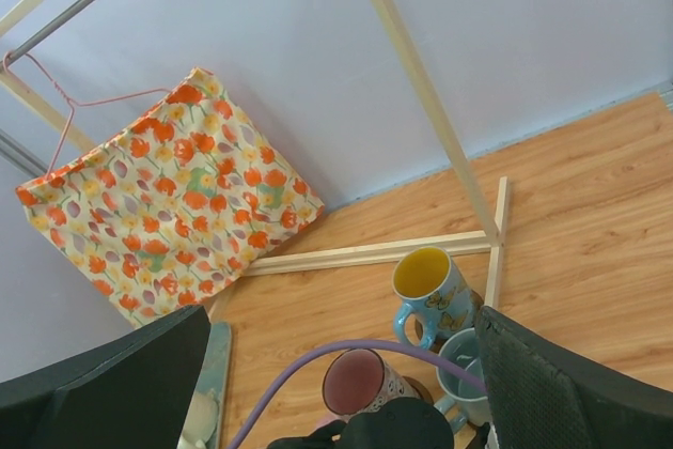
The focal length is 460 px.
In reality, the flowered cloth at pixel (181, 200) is 410 mm wide.
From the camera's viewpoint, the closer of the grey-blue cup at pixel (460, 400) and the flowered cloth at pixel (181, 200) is the grey-blue cup.
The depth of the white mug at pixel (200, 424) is 761 mm.
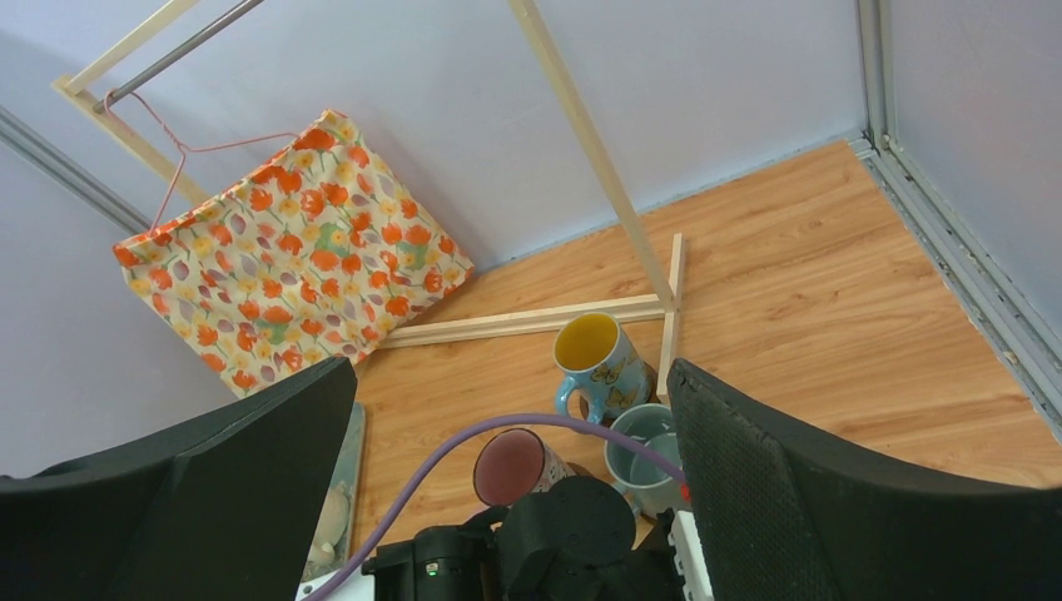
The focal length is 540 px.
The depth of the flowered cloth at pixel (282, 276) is 840 mm.
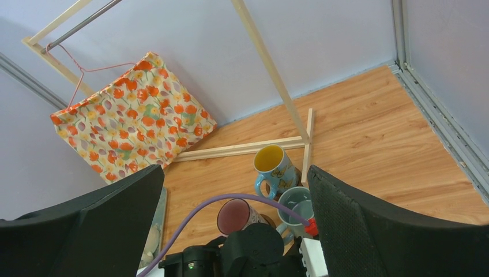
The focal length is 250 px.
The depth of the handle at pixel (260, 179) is 607 mm.
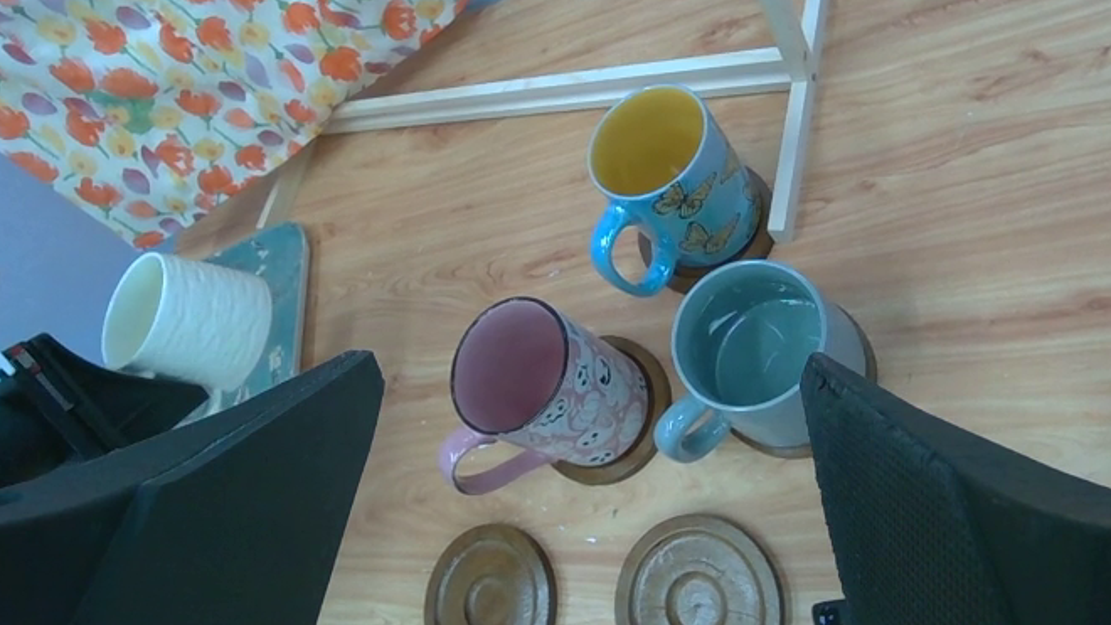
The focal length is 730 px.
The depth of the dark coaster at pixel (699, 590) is 452 mm.
